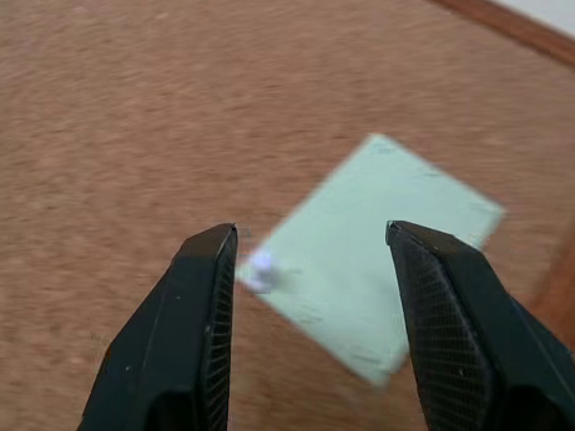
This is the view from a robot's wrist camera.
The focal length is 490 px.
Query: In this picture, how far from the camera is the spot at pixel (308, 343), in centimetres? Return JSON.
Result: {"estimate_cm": 13}
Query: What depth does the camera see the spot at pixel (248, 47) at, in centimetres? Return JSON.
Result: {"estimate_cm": 20}
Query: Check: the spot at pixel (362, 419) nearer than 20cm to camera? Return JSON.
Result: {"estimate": true}
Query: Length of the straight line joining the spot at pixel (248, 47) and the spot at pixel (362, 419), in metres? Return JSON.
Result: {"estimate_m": 0.14}
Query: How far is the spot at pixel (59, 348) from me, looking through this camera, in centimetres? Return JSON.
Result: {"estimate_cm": 13}
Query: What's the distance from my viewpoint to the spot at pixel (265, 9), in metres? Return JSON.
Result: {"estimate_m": 0.21}
